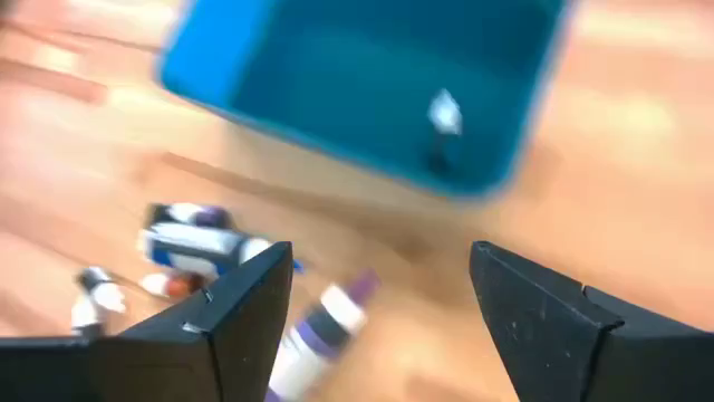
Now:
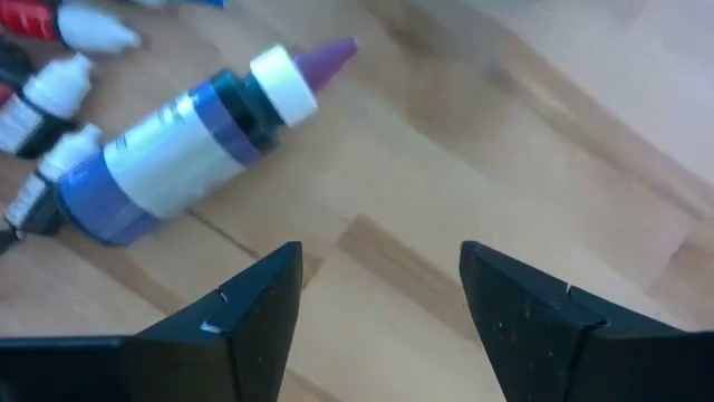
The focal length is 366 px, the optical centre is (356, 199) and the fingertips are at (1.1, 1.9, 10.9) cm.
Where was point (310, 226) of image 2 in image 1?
[382, 389]
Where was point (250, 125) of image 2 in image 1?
[331, 340]
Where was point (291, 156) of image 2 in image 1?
[359, 350]
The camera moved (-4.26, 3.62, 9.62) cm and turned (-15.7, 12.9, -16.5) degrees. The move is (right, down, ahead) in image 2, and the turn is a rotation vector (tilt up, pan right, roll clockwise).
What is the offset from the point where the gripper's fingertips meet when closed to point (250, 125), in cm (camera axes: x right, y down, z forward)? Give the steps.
Same point in image 1: (331, 340)
Lens distortion: small
Corrected for the turn = (331, 340) rotated by (15.7, -12.9, 16.5) degrees = (225, 214)
Disparity in y = 214 - 125 = 89 px
Pixels from centre = 214 - 199 = 15 px
Depth = (focal length · move down - pixels from centre · move ahead) / disparity = (366 · 3.62 - 15 · 9.62) / 89 = (1324.92 - 144.3) / 89 = 1180.62 / 89 = 13.3 cm
Right of the camera = (x - centre x) · depth / focal length = (250 - 356) · 13.3 / 366 = -3.9 cm
Down from the camera = (y - centre y) · depth / focal length = (125 - 199) · 13.3 / 366 = -2.7 cm
Offset = (right, down, depth) - fingertips = (-3.9, -2.7, 13.3) - (1.1, 1.9, 10.9) = (-5.0, -4.6, 2.4) cm
Is that point where the fingertips would close? no
